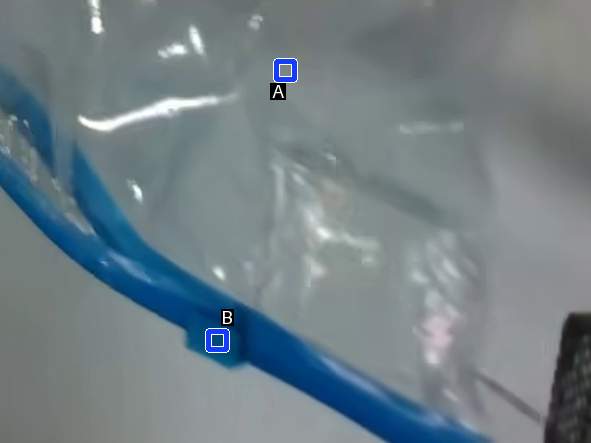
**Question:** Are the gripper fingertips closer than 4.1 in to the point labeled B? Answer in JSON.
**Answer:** {"answer": true}

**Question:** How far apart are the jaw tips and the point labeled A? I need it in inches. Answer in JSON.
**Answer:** {"answer_in": 4.6}

